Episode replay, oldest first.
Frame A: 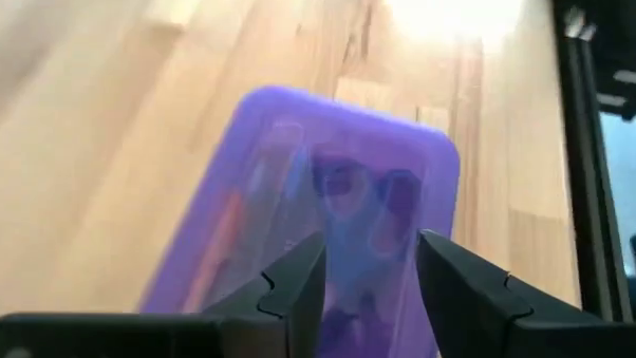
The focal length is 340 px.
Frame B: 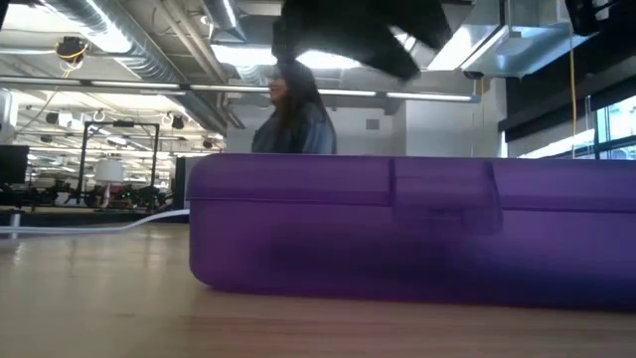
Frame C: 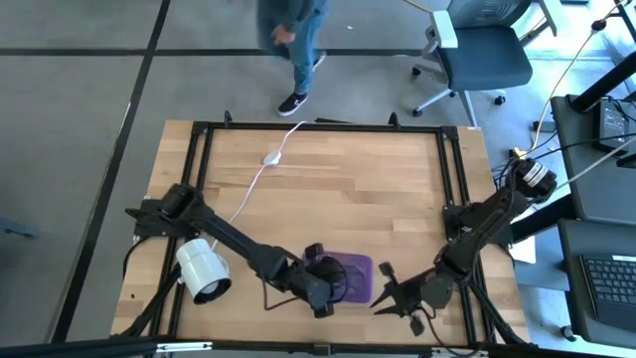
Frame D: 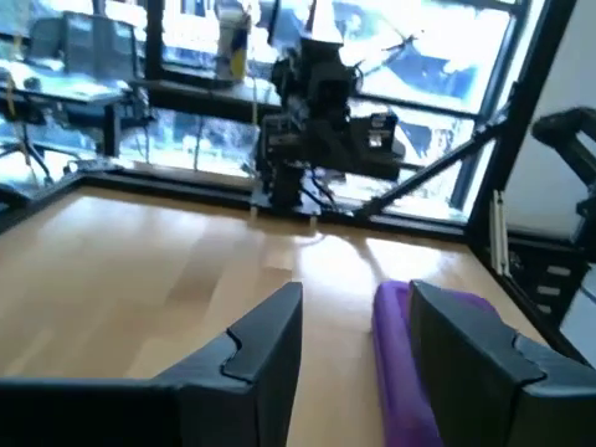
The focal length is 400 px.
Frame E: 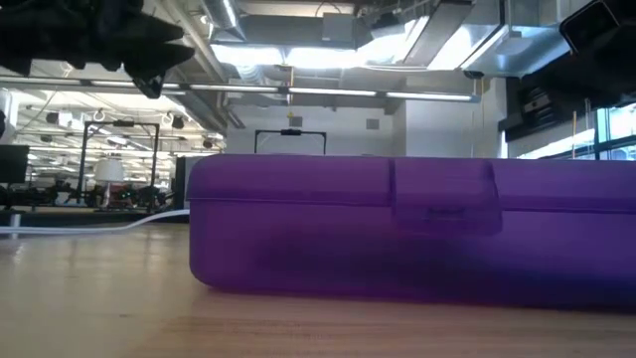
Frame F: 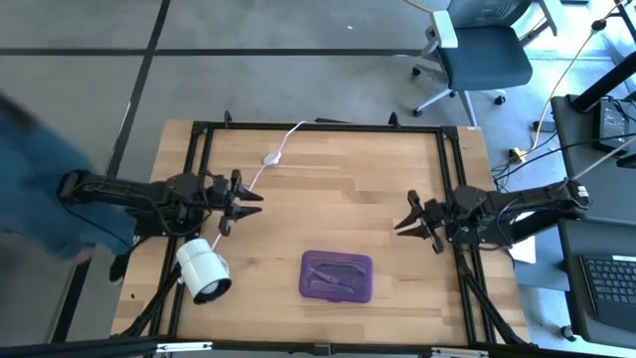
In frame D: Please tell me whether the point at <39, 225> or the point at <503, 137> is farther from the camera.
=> The point at <503, 137> is the farther one.
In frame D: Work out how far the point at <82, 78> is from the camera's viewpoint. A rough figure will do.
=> Around 2.37 m.
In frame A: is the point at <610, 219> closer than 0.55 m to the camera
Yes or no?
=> Yes.
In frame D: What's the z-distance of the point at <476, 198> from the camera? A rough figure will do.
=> I'd say 0.75 m.
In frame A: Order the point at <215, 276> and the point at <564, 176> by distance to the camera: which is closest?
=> The point at <215, 276>, by the look of it.
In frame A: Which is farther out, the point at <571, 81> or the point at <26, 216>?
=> I think the point at <571, 81>.
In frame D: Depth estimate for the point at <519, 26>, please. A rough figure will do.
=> Approximately 3.22 m.
